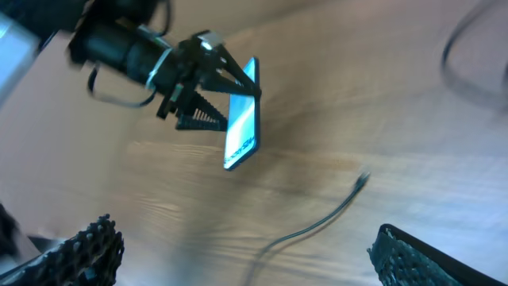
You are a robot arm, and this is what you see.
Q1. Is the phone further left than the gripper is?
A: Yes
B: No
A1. A: Yes

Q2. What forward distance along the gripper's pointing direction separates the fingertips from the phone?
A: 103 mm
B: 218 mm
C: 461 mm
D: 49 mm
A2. B: 218 mm

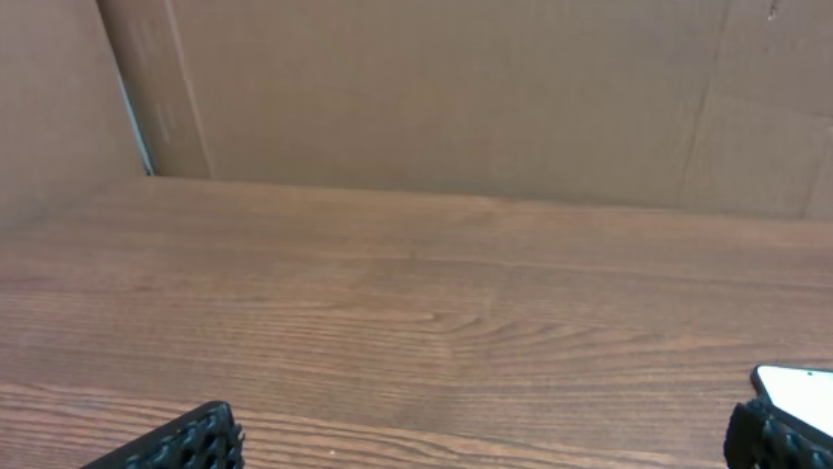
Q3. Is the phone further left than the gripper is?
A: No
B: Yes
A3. A: No

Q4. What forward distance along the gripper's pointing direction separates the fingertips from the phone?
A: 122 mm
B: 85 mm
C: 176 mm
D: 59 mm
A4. C: 176 mm

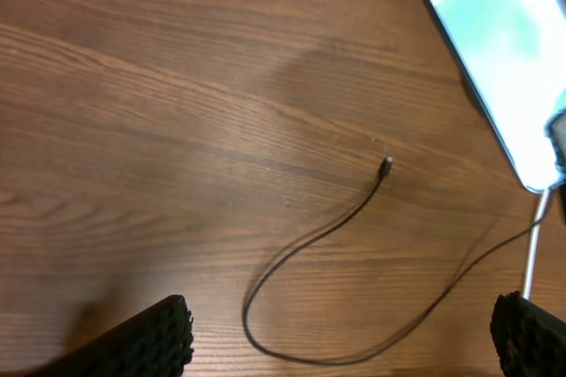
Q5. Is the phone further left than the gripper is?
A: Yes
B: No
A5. B: No

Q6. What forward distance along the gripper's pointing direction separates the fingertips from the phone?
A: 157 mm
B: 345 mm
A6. A: 157 mm

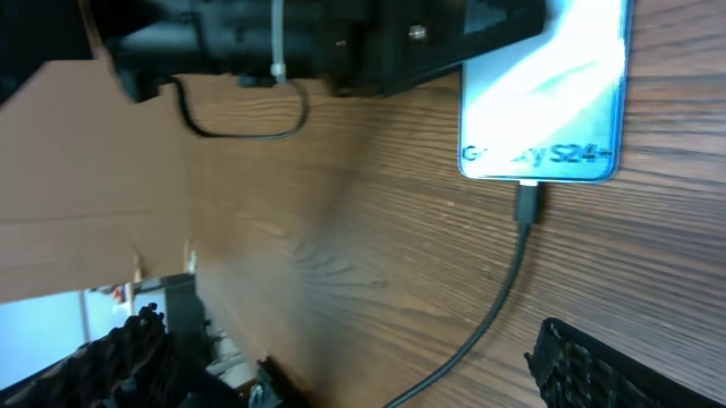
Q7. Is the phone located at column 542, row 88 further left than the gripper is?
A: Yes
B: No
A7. B: No

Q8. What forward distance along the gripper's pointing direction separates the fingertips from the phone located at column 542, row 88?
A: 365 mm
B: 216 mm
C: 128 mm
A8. C: 128 mm

